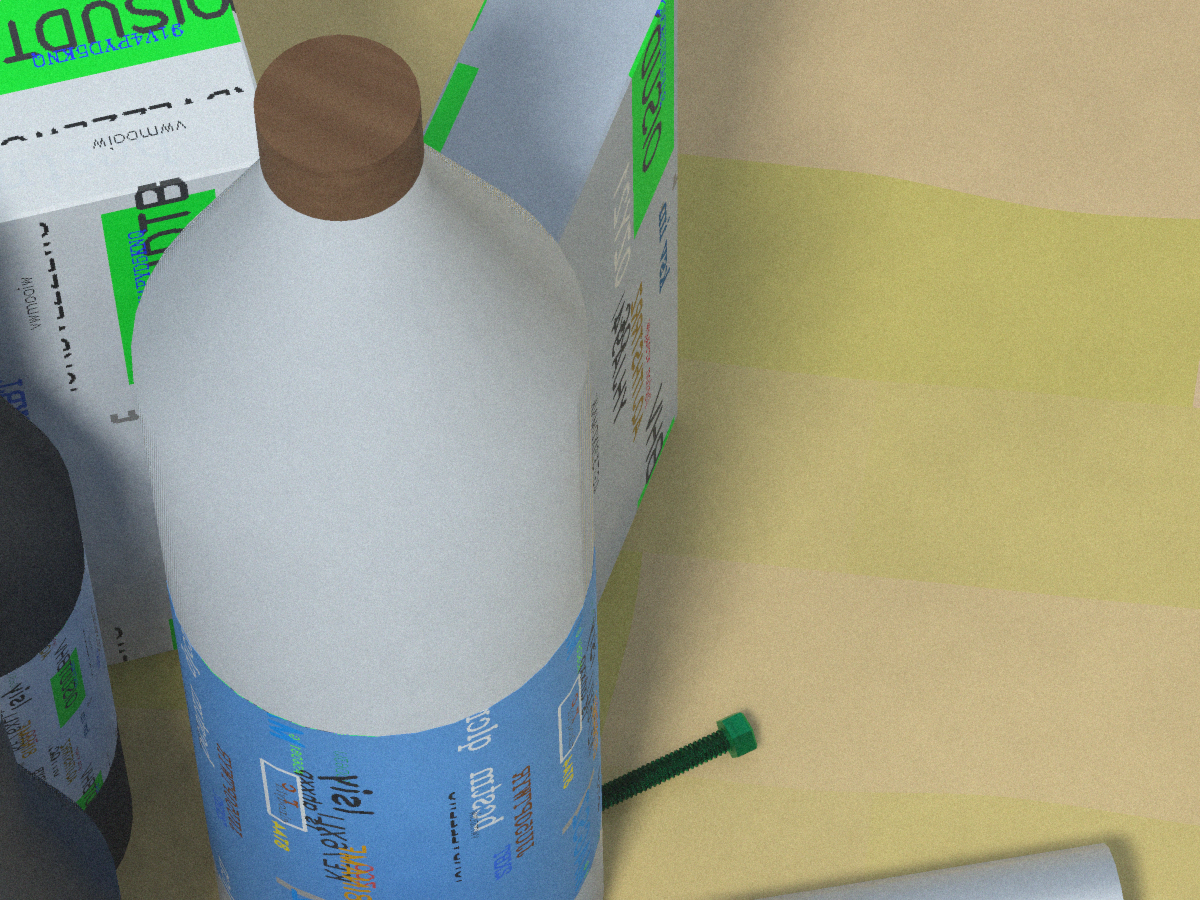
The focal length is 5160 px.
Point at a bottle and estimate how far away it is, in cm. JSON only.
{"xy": [377, 509], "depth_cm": 96.6}
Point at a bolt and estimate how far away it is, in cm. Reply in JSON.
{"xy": [683, 759], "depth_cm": 119.9}
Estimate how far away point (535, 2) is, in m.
1.102
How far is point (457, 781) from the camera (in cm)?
105.7
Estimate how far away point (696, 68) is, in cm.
131.2
